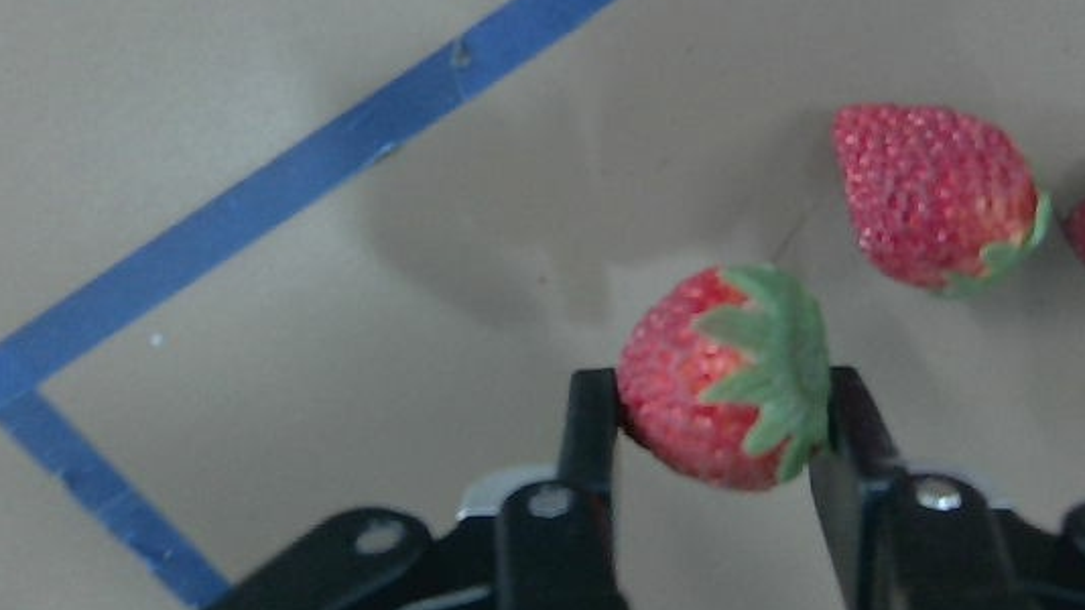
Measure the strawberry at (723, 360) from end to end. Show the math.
Physical size: about 3.1 cm
Edge pixels: (723, 269), (723, 486)
Apparent size = 486 - 269 = 217 px
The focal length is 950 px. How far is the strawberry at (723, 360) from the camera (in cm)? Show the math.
Distance from the camera = focal length * physical size / apparent size = 950 * 3.1 / 217 = 13.6 cm
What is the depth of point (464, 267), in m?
0.171
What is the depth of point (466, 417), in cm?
18.0
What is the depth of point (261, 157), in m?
0.160
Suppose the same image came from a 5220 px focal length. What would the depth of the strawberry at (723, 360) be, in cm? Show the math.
Distance from the camera = focal length * physical size / apparent size = 5220 * 3.1 / 217 = 74.6 cm
